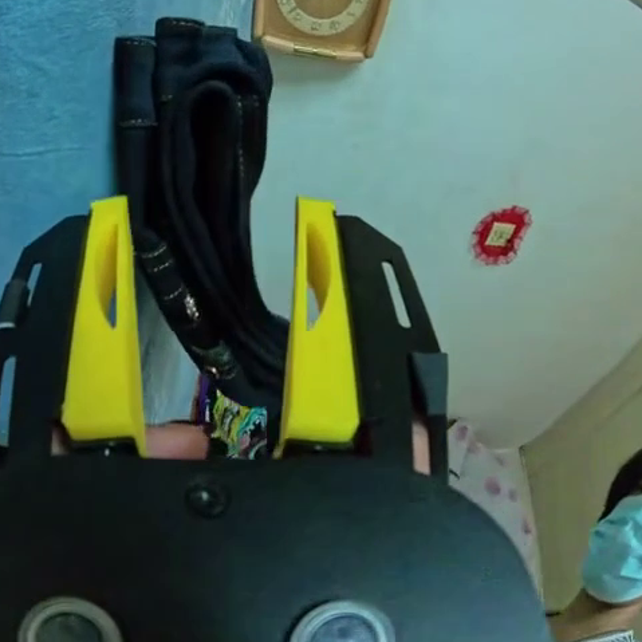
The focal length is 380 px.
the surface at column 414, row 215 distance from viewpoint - 6.1 ft
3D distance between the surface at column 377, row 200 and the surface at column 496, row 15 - 3.3 ft
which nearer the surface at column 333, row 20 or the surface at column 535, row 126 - The surface at column 333, row 20
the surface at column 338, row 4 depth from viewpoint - 3.6 ft
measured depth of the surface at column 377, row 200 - 5.9 ft
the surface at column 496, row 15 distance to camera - 3.9 ft
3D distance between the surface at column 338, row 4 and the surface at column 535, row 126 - 3.7 ft
